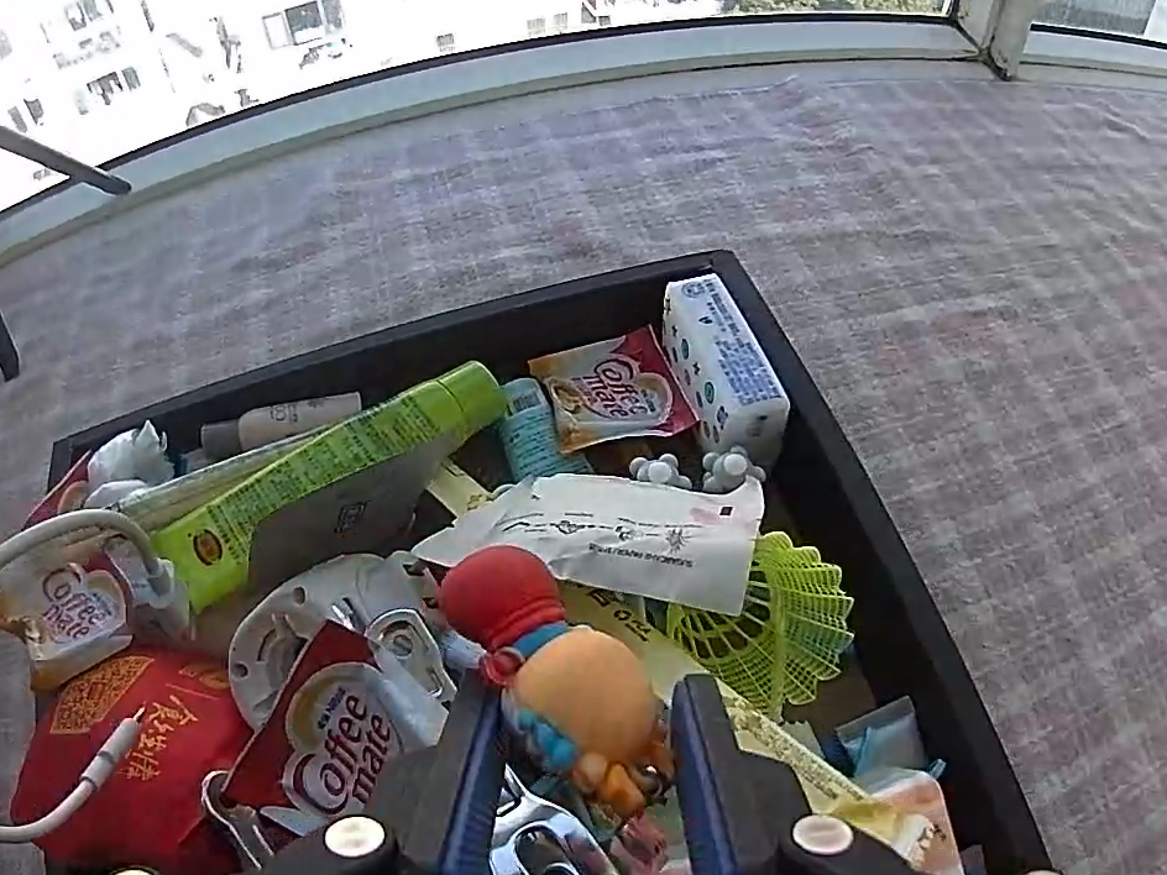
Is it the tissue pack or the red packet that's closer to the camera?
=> red packet
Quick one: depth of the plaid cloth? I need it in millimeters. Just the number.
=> 325
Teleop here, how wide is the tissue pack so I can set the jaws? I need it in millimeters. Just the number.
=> 35
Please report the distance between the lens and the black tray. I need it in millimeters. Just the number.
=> 265
